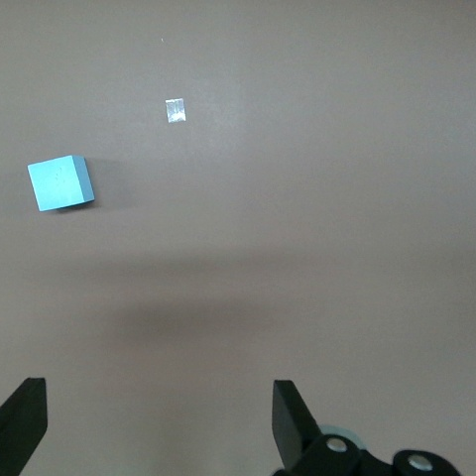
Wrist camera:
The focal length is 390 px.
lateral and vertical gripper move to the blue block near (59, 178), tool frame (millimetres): 148 left and 113 up
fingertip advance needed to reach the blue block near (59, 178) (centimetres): 33.0
